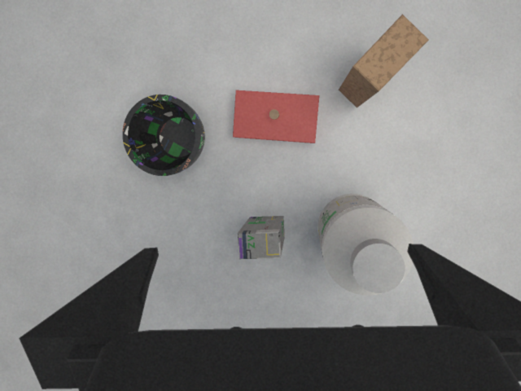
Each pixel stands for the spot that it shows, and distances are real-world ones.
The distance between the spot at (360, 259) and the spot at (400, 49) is 5 inches.
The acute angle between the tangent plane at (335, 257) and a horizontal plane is 55 deg.
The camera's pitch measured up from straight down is 9 deg.
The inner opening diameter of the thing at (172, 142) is 2 inches.
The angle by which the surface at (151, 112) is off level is 79 deg.
